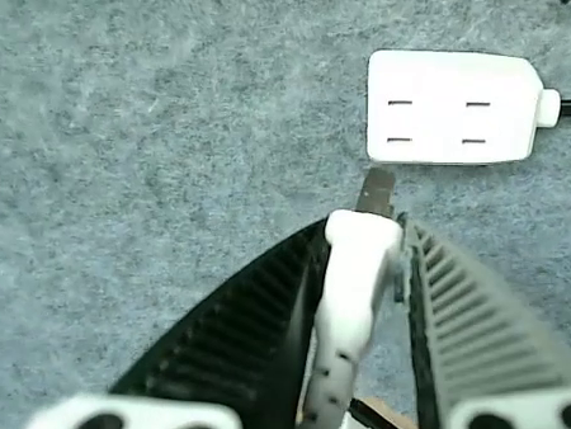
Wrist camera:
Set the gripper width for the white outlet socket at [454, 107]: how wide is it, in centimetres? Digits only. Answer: 3.3
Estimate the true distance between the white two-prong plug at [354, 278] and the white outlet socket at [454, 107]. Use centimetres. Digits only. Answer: 6.7
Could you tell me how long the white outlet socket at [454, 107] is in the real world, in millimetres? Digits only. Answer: 59
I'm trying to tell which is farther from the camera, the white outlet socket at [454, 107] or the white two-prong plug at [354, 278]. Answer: white outlet socket
